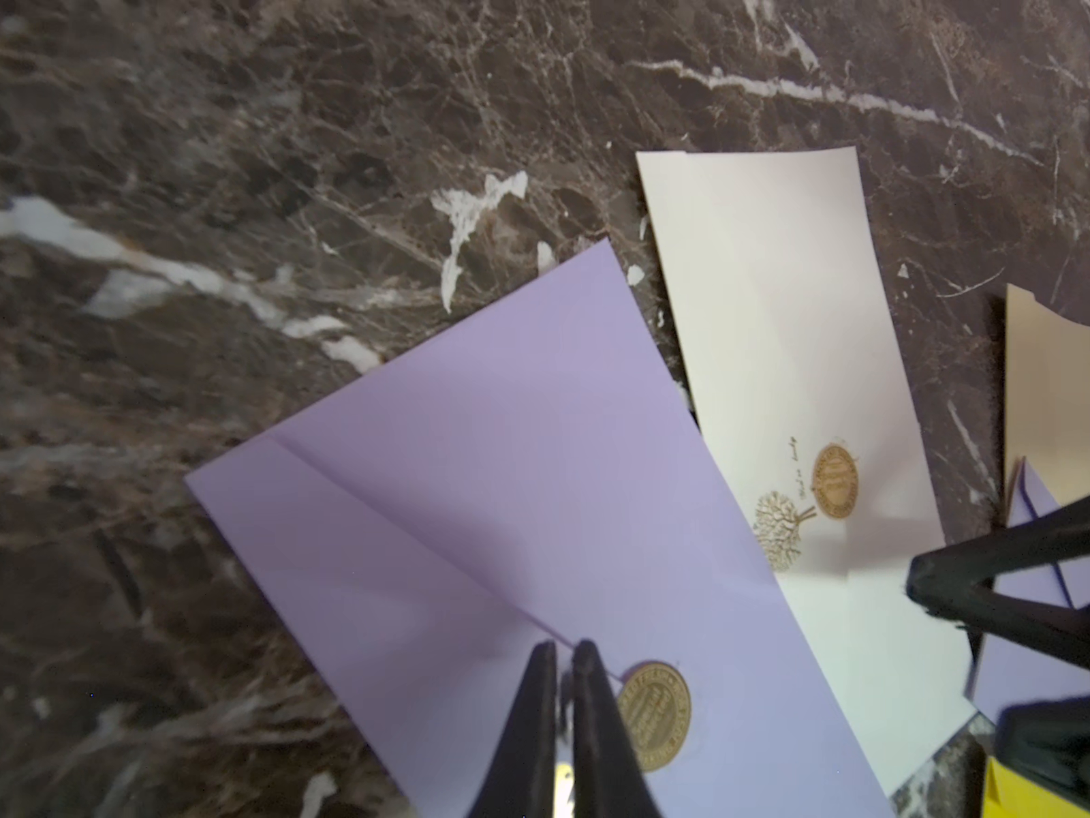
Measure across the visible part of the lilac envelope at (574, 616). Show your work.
Real span ≈ 11.5 cm
Edges: (357, 726), (749, 529)
Apparent span = √((749 − 357)² + (726 − 529)²) = 439 px
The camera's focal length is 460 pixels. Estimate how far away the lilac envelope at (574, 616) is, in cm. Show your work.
Depth = focal length × real span / apparent span = 460 × 11.5 / 439 = 12.1 cm
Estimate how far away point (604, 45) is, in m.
0.14
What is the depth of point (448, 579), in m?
0.11
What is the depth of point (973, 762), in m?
0.19
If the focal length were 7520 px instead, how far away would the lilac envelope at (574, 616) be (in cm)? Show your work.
Depth = focal length × real span / apparent span = 7520 × 11.5 / 439 = 197.0 cm
